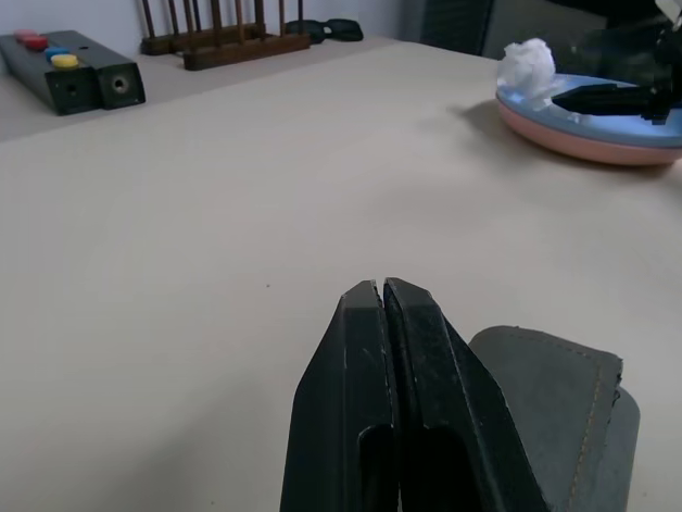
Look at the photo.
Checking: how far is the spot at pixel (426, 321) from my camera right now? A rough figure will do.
roughly 3 inches
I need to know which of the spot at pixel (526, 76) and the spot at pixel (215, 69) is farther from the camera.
the spot at pixel (215, 69)
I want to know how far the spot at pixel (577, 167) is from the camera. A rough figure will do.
roughly 14 inches
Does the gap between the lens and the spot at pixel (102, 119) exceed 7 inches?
yes
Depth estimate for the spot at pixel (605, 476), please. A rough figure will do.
roughly 5 inches
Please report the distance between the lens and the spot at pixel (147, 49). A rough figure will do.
roughly 23 inches
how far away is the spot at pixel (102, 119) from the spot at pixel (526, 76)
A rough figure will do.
roughly 16 inches
